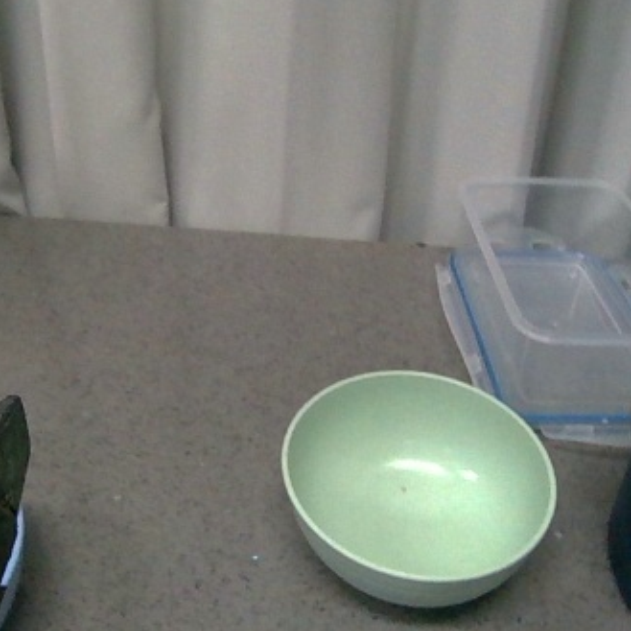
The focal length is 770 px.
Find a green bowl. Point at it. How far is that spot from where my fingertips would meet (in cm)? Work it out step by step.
Where the fingertips would meet: pixel (325, 415), depth: about 10.0 cm
Green bowl: pixel (420, 484), depth: about 43.0 cm
Forward = object depth - fingertip depth = 43.0 - 10.0 = 33.0 cm
Right of the fingertips: about 8.0 cm
Down from the fingertips: about 11.3 cm
Straight-line distance = sqrt(forward^2 + right^2 + down^2) = sqrt(33.0^2 + 8.0^2 + 11.3^2) = 35.8 cm
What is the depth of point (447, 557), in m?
0.391
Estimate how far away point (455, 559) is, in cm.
38.9
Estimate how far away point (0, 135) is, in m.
0.672
